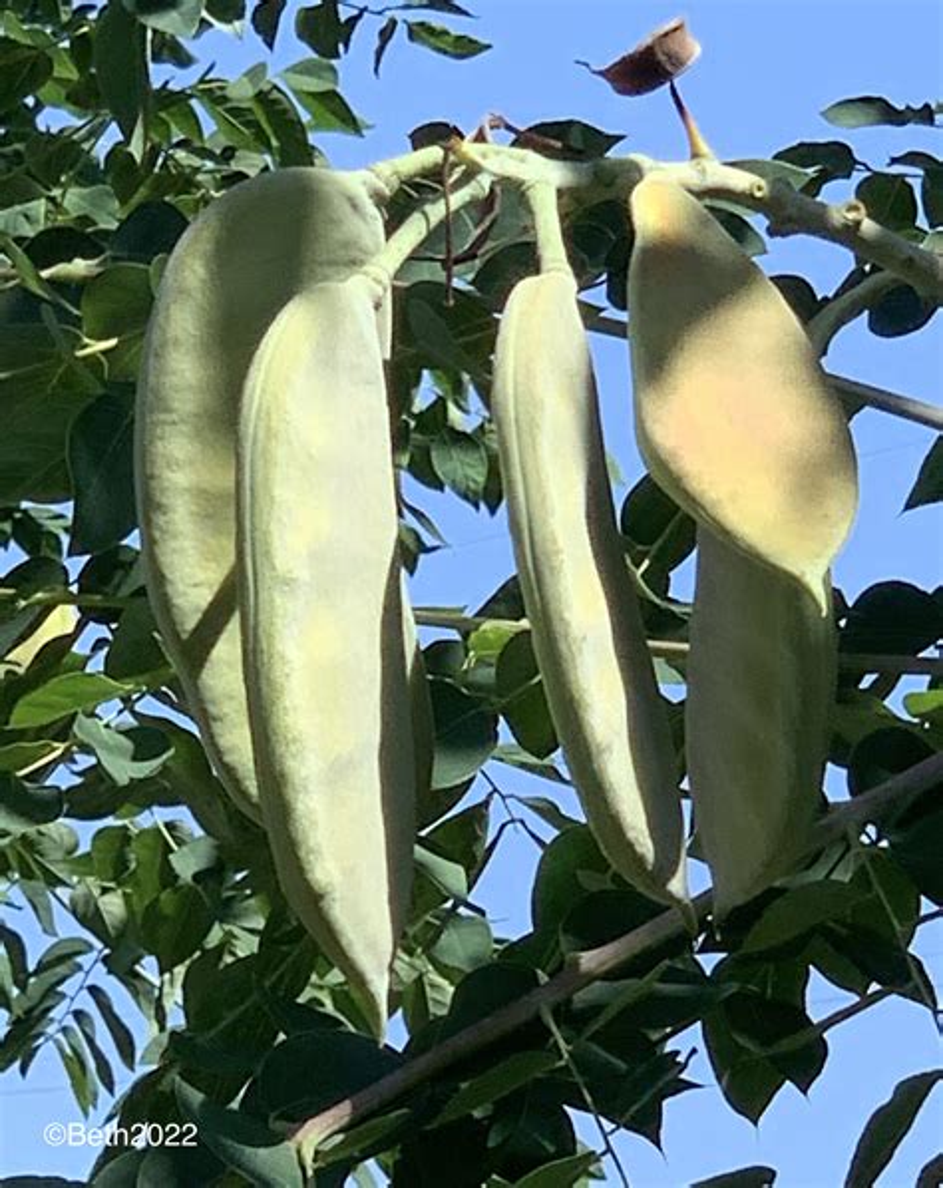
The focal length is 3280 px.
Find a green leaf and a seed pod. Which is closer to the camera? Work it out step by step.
Green leaf: pixel (102, 472), depth ≈ 83.1 cm
Seed pod: pixel (327, 629), depth ≈ 62.2 cm
Comparison: 62.2 < 83.1
Closer to the camera: seed pod
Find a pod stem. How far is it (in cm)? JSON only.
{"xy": [420, 229], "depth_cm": 68.4}
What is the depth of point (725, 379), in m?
0.624
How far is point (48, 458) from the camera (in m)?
0.888
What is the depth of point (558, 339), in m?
0.644
